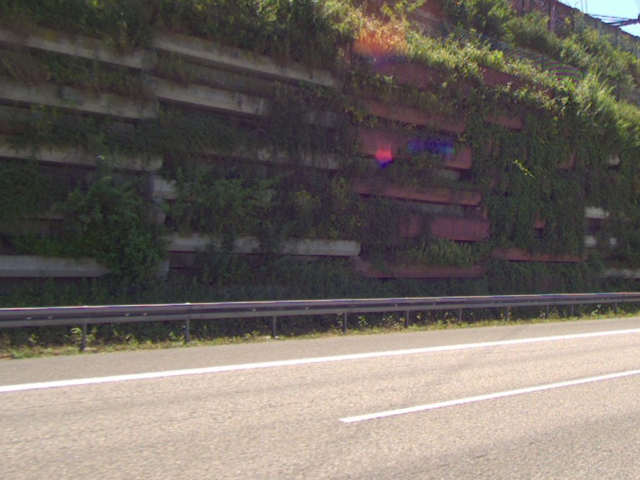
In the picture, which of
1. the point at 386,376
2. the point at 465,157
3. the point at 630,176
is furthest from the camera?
the point at 630,176

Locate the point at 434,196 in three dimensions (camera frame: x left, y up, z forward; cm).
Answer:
(-385, 139, 2287)

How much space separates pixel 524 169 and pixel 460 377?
59.1 ft

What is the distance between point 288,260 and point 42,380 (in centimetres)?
1047

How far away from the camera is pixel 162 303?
13.4 metres

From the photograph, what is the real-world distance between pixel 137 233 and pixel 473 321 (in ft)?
31.7

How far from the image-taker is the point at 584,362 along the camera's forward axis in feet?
35.3

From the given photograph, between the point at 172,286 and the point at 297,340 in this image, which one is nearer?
the point at 297,340

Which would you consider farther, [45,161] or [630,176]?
[630,176]

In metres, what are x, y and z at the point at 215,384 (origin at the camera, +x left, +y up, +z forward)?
(1.30, -1.76, 8.81)

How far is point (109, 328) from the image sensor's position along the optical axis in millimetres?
14419

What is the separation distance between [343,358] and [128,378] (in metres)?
3.58

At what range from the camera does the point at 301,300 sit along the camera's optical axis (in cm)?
1515

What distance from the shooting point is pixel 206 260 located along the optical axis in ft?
56.6

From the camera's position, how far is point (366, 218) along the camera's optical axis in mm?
20486

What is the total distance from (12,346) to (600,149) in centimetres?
2467

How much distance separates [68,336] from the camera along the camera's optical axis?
1389 cm

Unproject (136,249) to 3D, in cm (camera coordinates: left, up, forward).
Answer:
(404, -22, 1575)

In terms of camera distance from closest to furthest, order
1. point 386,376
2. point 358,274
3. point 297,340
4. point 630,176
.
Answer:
point 386,376, point 297,340, point 358,274, point 630,176

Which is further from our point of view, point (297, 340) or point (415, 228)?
point (415, 228)

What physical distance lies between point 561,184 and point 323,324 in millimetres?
13703

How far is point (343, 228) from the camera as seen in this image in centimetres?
1996

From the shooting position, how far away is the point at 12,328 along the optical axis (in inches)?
533
